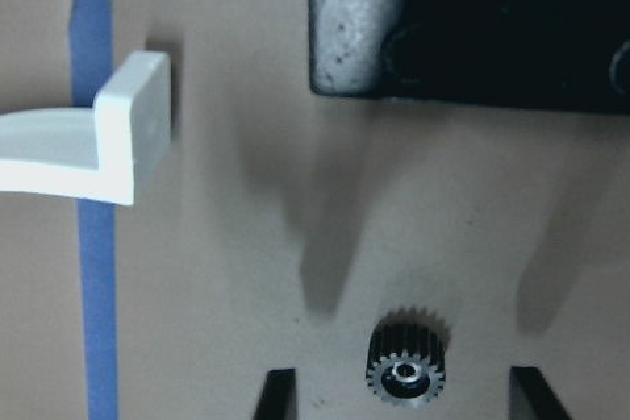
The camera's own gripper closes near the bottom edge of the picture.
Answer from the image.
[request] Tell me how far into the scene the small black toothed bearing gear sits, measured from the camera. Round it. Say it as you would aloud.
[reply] Seventeen centimetres.
